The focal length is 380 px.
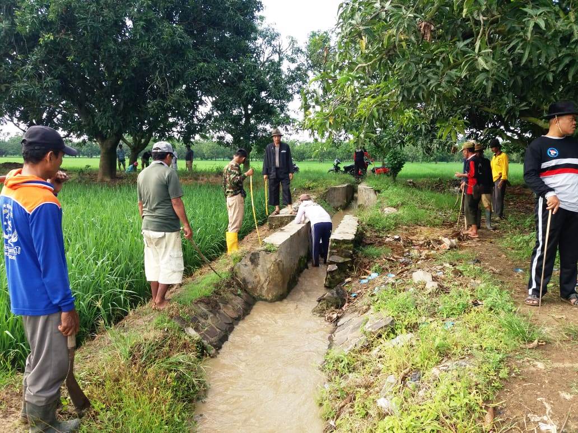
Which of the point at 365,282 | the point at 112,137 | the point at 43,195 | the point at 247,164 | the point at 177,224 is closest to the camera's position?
the point at 43,195

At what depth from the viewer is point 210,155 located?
7019cm

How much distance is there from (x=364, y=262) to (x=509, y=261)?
1897 mm

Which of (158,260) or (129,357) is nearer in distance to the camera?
(129,357)

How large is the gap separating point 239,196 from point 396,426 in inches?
177

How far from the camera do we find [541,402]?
2240 mm

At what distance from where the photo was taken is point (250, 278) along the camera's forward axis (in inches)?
212

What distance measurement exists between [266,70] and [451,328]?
1090 cm

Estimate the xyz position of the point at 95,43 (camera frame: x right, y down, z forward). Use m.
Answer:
(-5.03, -4.49, 9.92)

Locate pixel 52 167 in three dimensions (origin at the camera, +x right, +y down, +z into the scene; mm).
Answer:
(-1393, -289, 2254)

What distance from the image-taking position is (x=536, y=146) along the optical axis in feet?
11.7

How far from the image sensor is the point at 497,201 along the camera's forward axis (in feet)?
24.9

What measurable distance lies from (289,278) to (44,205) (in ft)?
13.5

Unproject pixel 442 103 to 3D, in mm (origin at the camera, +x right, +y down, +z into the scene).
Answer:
(1557, -1153, 3883)

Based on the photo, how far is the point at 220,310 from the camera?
4.61m

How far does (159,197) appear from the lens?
400 cm

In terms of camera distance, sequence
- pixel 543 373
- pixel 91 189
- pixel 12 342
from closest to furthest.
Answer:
1. pixel 543 373
2. pixel 12 342
3. pixel 91 189

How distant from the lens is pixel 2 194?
213 centimetres

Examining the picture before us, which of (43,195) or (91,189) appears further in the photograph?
(91,189)

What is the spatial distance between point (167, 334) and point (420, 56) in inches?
142

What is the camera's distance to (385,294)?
13.7 ft

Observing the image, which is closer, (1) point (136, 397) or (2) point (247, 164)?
(1) point (136, 397)

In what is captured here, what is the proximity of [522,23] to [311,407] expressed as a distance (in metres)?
3.62
